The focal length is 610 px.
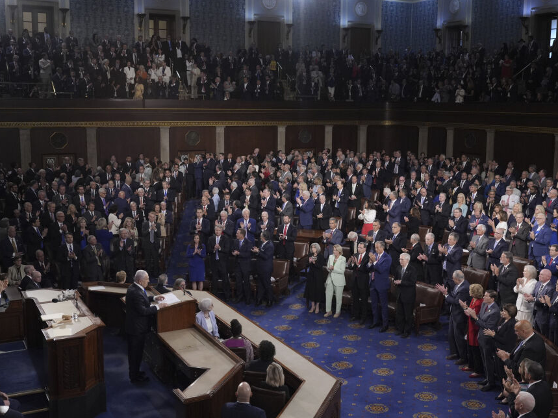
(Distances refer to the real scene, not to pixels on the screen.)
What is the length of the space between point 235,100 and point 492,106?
9.79 meters

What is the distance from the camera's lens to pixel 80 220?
527 inches

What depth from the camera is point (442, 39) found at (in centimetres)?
2969

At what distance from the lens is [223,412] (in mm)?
6136

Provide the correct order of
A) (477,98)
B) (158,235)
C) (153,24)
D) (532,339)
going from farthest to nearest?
(153,24)
(477,98)
(158,235)
(532,339)

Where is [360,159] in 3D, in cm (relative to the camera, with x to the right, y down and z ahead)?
(285, -172, 2136)

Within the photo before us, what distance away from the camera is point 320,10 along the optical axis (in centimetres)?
3063

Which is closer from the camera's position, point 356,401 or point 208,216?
point 356,401

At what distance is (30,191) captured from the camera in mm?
15892

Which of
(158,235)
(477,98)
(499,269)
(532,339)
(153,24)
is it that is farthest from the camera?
(153,24)

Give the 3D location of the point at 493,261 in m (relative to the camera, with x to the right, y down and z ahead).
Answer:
(4.10, 1.00, 11.60)

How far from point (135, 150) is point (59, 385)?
54.4 ft

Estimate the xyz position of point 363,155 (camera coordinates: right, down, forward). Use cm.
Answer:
(302, -192, 2179)

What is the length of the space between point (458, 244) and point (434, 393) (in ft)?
15.5

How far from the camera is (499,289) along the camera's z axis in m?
10.2

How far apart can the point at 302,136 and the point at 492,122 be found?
7.97 meters

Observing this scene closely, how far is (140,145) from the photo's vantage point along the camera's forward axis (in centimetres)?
2365

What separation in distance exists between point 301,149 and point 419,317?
52.6 ft

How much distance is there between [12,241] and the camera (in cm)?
1255

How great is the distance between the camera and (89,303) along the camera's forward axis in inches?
447

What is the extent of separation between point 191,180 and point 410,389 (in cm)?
1397

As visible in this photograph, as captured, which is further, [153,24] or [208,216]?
[153,24]

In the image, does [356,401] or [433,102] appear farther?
[433,102]
